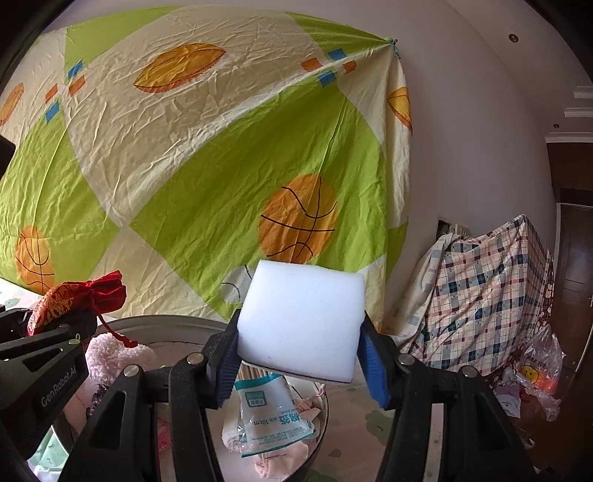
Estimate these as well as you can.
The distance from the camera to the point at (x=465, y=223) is 57.2 centimetres.
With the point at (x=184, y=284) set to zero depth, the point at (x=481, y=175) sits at 21.8 centimetres.
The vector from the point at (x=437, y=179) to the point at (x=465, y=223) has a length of 19.9 centimetres.
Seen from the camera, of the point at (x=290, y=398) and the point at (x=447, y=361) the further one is the point at (x=447, y=361).
